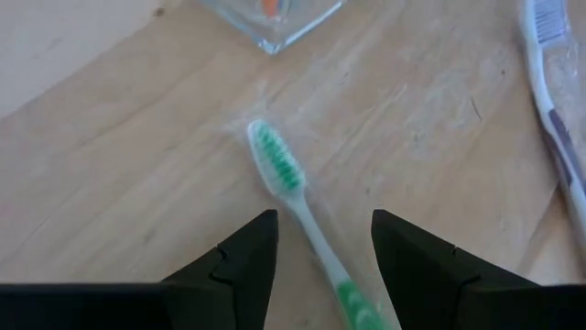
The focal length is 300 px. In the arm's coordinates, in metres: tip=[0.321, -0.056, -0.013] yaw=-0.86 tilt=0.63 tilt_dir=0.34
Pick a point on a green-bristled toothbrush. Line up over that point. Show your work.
Green-bristled toothbrush: at (278, 174)
Spot straight below the gripper: (322, 219)
Gap right in the image ≈ -0.019 m
Gap up in the image ≈ 0.015 m
Image right, in the arm's axes = (cos(yaw), sin(yaw)) = (cos(-0.86), sin(-0.86)) = (0.652, -0.758)
Image up, in the arm's axes = (-sin(yaw), cos(yaw)) = (0.758, 0.652)
Move = gap right × image right + gap up × image up = -0.019 × (0.652, -0.758) + 0.015 × (0.758, 0.652) = (-0.001, 0.024) m
Goal = tip + move = (0.321, -0.056) + (-0.001, 0.024) = (0.320, -0.032) m
Length of the move = √((-0.001)² + 0.024²) = 0.024 m
Already lined up (within 0.02 m)? 0.024 ≥ 0.02, so no
